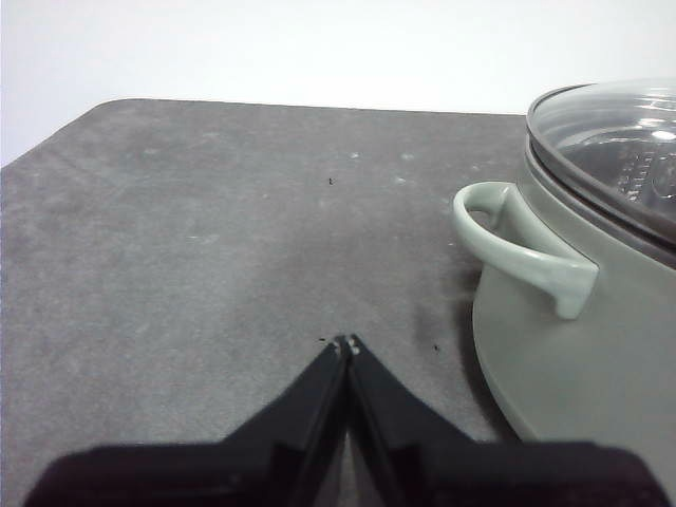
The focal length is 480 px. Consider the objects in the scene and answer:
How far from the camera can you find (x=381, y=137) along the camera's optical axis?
0.64 meters

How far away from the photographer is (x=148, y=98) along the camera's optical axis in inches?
28.95

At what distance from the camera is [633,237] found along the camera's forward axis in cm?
16.0

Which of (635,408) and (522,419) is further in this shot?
(522,419)

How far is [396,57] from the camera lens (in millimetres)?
704

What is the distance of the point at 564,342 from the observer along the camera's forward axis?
0.646 feet

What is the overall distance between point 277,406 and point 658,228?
0.13 metres

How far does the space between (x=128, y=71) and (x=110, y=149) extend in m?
0.22

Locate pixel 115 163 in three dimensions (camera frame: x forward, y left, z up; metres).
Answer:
(0.527, 0.252, 0.099)

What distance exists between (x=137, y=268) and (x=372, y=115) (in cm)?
45.7

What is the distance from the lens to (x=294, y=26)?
2.235ft

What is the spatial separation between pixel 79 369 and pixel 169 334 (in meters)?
0.05

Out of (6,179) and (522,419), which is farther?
(6,179)

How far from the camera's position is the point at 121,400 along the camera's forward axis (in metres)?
0.26

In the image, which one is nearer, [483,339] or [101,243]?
[483,339]

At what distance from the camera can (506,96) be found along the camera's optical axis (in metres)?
0.73

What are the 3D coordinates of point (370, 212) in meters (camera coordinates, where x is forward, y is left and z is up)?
(0.456, -0.023, 0.039)
